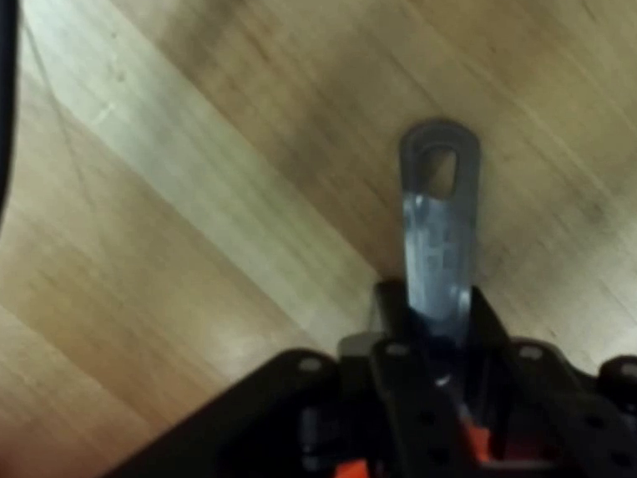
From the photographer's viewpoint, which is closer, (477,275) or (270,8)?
(270,8)

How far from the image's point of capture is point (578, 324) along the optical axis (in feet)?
0.589

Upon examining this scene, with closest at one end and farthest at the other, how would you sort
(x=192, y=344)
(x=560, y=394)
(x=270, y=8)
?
(x=560, y=394), (x=270, y=8), (x=192, y=344)

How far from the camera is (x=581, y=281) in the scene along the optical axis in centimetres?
17.6

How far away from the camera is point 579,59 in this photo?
0.160 metres

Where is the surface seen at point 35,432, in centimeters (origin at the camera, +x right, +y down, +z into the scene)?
(-8.1, 5.6, 17.5)

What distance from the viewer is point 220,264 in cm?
16.6

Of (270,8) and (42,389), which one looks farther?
(42,389)

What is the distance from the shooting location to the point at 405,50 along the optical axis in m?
0.156

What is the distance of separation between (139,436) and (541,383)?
118 millimetres

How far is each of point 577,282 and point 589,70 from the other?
59 millimetres

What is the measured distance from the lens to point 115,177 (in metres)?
0.158

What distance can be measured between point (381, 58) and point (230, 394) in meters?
0.093

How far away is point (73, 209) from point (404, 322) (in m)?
0.090

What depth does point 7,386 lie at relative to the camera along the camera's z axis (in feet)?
0.560

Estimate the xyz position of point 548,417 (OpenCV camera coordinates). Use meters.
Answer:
(0.037, 0.029, 0.098)

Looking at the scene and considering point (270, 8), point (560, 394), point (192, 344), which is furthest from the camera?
point (192, 344)

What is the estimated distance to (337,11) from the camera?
152mm

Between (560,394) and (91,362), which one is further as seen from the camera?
(91,362)

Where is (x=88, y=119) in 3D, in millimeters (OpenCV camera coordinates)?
(-57, -30, 154)

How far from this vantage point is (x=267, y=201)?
16.3 centimetres

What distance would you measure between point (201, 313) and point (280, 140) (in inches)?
2.06

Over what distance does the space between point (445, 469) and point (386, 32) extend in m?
0.109
